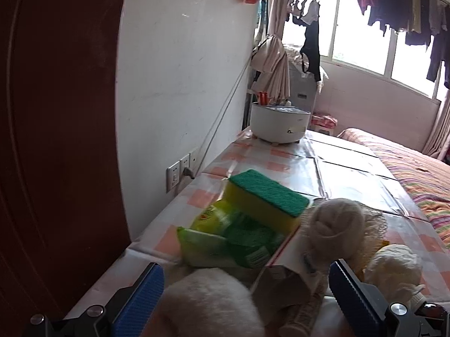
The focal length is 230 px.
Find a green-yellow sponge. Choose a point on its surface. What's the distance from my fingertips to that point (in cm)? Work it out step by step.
Where the fingertips would meet: pixel (246, 260), depth ~ 13.1 cm
Green-yellow sponge: pixel (270, 203), depth ~ 23.9 cm
Ahead = object depth - fingertip depth = 23.9 - 13.1 = 10.8 cm
Right of the fingertips ~ 2.5 cm
Down from the fingertips ~ -3.1 cm
Straight-line distance = sqrt(ahead**2 + right**2 + down**2) = sqrt(10.8**2 + 2.5**2 + (-3.1)**2) = 11.5 cm
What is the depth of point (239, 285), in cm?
17.9
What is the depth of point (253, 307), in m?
0.16
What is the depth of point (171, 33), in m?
0.49
